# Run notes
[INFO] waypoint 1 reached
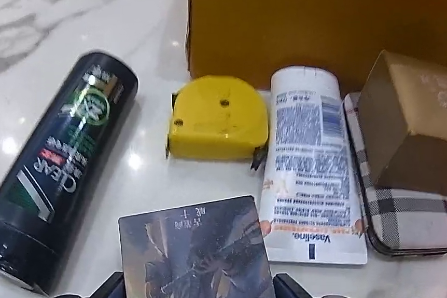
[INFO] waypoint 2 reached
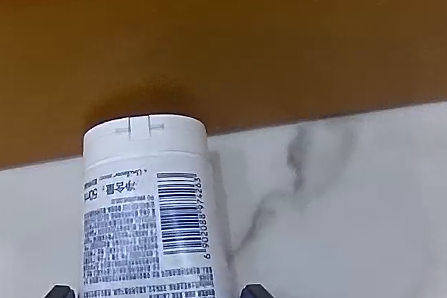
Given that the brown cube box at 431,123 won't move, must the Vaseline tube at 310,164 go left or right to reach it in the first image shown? right
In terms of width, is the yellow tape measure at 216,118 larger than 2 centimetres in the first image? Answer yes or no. Yes
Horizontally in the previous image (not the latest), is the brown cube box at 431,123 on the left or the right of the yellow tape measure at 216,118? right
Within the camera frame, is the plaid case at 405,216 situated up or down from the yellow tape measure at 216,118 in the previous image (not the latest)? down
